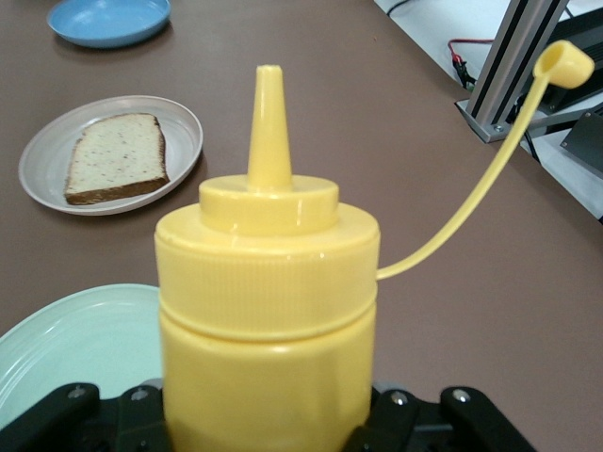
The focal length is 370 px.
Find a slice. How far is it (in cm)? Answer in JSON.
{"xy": [118, 156], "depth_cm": 41.5}
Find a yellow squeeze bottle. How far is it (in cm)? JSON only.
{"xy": [269, 283], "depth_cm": 7.5}
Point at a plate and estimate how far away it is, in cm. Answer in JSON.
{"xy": [37, 160], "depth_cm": 40.6}
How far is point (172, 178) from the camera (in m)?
0.41
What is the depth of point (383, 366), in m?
0.29
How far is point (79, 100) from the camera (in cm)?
50.8
